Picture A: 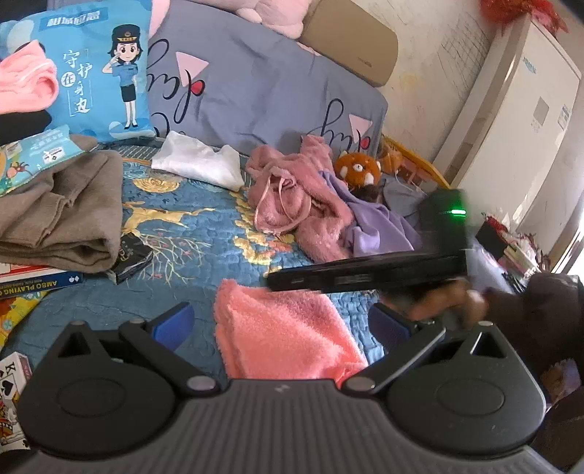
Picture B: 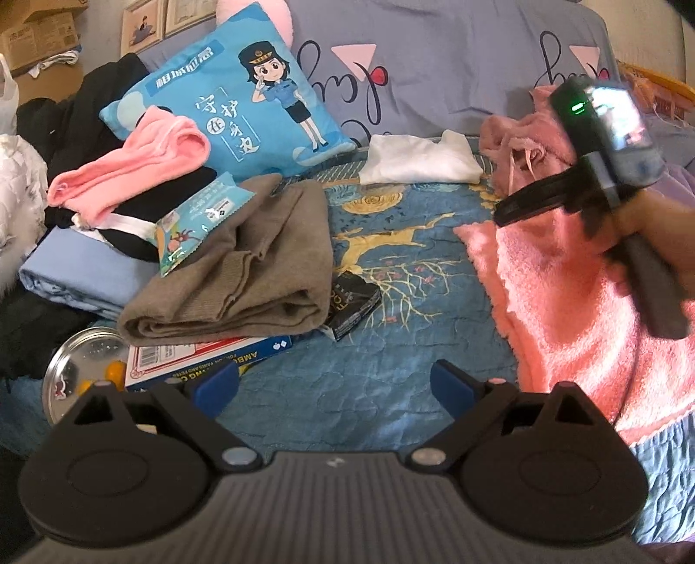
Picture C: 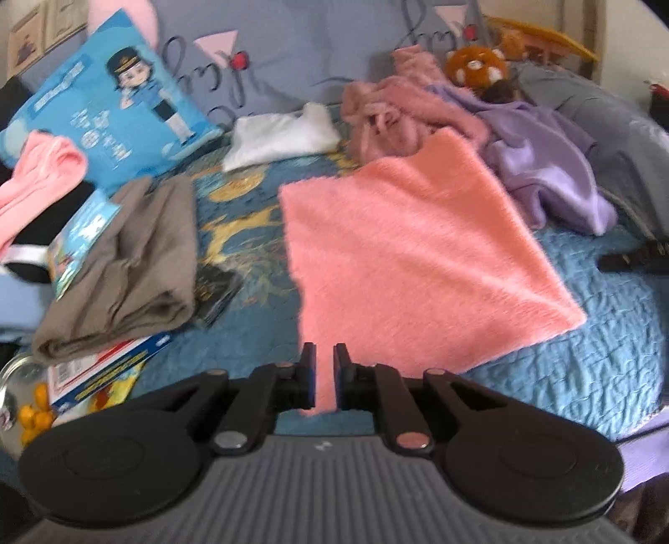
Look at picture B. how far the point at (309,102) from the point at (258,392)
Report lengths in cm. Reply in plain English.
I'd say 56.3 cm.
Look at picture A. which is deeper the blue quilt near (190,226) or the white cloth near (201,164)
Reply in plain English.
Farther: the white cloth
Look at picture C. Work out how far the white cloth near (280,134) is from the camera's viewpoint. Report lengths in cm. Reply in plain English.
Estimated at 50.5 cm.
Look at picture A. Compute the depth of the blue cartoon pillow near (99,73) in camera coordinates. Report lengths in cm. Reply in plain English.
Estimated at 40.3 cm.
